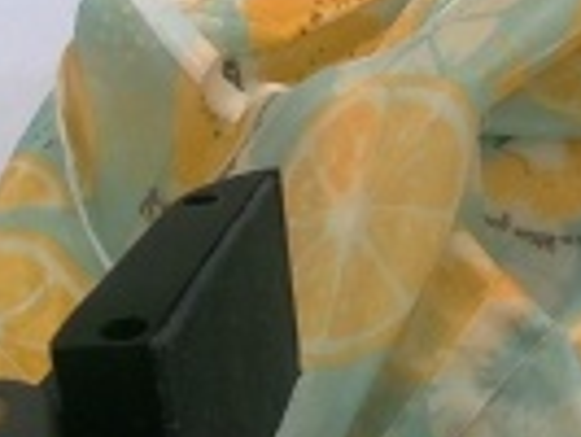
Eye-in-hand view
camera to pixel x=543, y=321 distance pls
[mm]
around 162 millimeters
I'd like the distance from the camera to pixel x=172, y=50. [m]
around 0.198 meters
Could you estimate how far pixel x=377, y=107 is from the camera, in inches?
around 6.4 inches
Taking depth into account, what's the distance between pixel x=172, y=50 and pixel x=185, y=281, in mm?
around 118 millimeters
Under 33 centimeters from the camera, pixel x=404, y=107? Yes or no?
yes
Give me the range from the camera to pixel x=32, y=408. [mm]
around 78 millimeters
